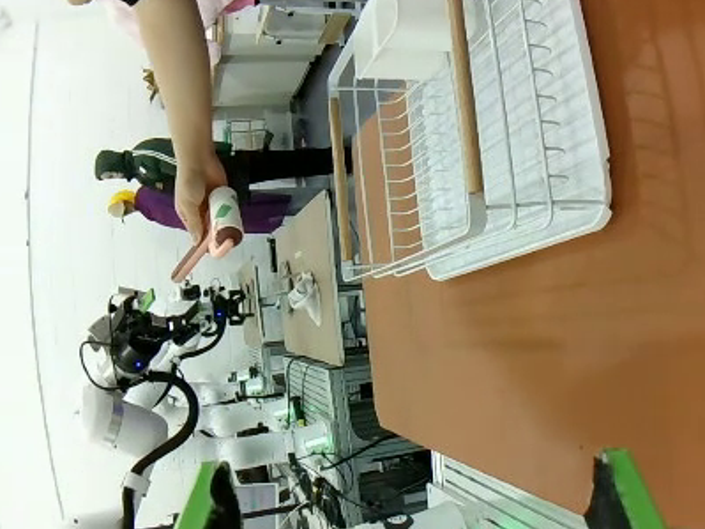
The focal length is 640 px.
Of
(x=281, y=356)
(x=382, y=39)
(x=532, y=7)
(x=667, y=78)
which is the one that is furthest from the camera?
(x=281, y=356)

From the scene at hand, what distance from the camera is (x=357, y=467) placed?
2092mm

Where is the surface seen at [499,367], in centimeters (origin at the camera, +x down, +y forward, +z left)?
(13.6, 82.8, -19.4)

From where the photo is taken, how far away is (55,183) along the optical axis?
3398mm

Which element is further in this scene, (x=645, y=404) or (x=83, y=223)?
(x=83, y=223)

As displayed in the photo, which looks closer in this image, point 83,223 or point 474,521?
point 474,521

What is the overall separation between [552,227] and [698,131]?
227 millimetres

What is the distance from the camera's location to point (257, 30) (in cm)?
311.9

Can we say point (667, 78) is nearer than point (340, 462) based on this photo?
Yes

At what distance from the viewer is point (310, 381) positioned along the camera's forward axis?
2.272 metres

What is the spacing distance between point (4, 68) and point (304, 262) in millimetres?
2610

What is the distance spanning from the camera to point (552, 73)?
62.5 centimetres

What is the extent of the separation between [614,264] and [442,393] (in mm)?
496

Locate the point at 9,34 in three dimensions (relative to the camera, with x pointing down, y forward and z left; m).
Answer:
(-1.452, 3.441, 2.163)

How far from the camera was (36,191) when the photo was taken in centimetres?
335.7

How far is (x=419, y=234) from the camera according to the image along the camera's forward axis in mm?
1007

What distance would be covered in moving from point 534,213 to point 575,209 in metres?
0.106

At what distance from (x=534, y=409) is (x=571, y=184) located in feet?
0.913

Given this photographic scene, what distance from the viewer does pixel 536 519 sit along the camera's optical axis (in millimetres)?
844

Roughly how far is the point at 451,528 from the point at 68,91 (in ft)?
11.256

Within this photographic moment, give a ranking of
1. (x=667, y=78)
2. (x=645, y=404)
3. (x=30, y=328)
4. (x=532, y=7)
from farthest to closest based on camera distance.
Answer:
(x=30, y=328), (x=532, y=7), (x=645, y=404), (x=667, y=78)

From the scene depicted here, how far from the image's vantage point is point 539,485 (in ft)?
2.341

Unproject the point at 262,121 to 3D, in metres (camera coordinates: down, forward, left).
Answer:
(-0.893, 3.914, 0.571)
